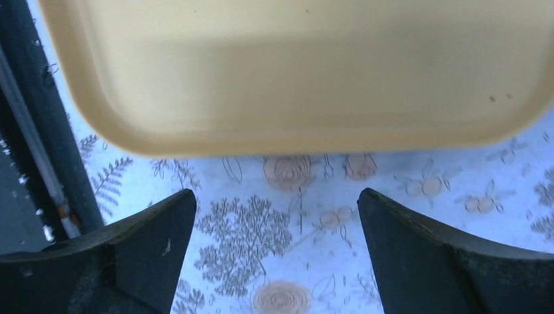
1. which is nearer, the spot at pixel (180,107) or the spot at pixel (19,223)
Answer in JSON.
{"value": "spot at pixel (180,107)"}
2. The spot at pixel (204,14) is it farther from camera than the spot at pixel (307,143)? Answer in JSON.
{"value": false}
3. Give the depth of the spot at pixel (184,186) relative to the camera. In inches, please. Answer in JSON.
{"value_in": 6.5}
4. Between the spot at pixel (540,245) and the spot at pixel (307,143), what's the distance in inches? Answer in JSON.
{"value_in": 6.4}
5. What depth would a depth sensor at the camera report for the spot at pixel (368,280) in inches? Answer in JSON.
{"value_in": 7.6}
